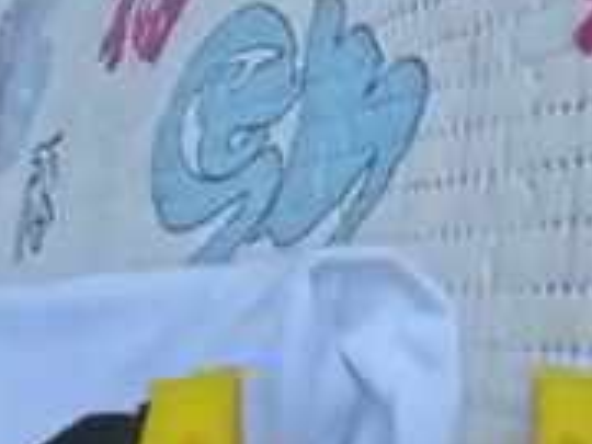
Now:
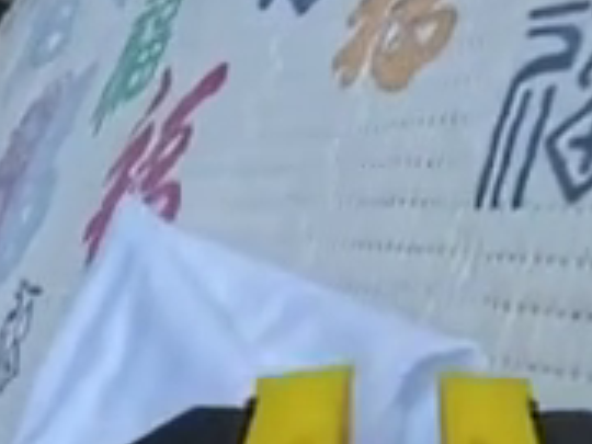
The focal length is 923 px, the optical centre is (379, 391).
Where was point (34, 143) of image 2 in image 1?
[16, 39]
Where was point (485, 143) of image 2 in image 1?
out of view
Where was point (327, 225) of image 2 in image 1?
out of view
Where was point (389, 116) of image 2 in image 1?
out of view
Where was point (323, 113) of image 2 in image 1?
out of view
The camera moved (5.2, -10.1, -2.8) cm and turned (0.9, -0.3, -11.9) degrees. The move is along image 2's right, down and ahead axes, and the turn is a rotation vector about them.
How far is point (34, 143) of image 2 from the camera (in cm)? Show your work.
In image 1: (16, 39)
Lens distortion: too large to triangulate
Estimated depth: about 60.6 cm
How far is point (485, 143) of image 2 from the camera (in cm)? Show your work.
In image 1: out of view, so can't triangulate
Estimated depth: about 24.0 cm
